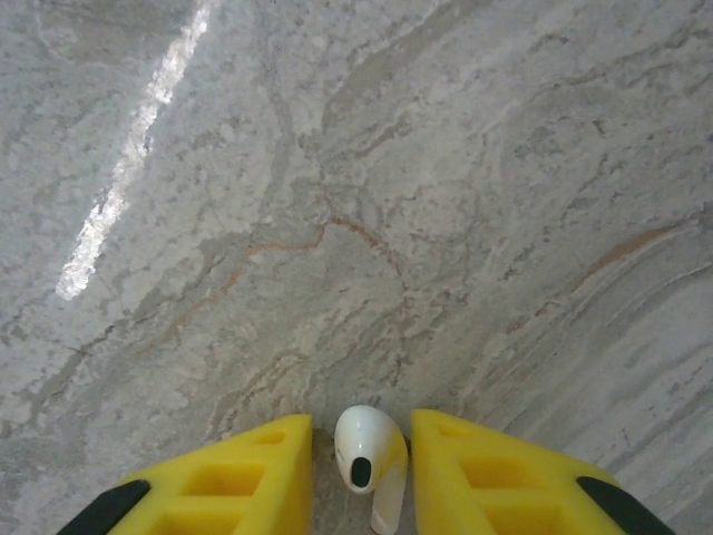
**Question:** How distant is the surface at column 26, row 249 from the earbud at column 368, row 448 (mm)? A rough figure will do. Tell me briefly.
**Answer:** Best guess: 76 millimeters.

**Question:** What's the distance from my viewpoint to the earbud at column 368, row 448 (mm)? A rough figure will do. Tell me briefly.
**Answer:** It's roughly 79 millimeters from the lens.

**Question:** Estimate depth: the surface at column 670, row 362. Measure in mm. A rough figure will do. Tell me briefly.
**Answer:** Depth: 93 millimeters.

